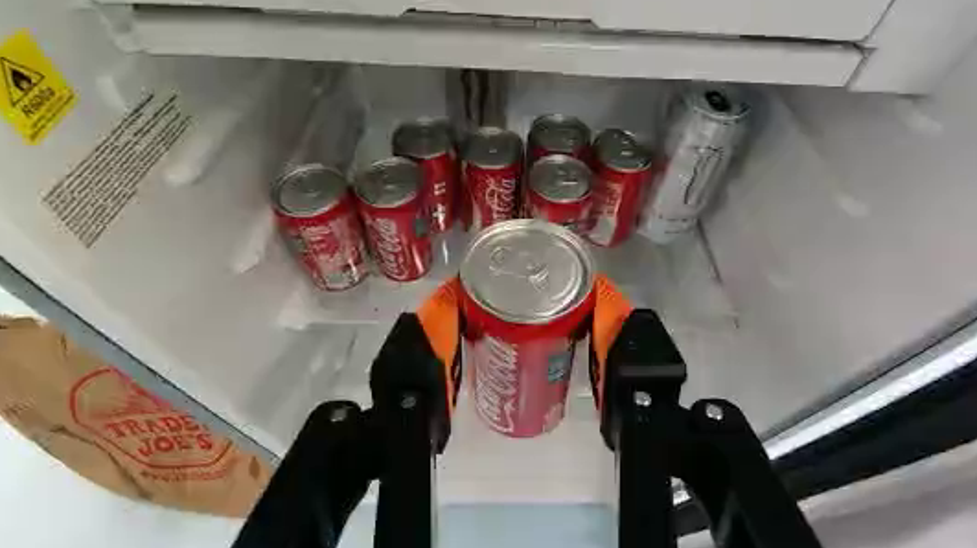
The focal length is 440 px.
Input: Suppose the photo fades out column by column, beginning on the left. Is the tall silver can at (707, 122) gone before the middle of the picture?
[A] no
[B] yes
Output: A
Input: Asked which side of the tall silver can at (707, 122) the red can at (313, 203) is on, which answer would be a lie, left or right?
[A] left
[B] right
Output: B
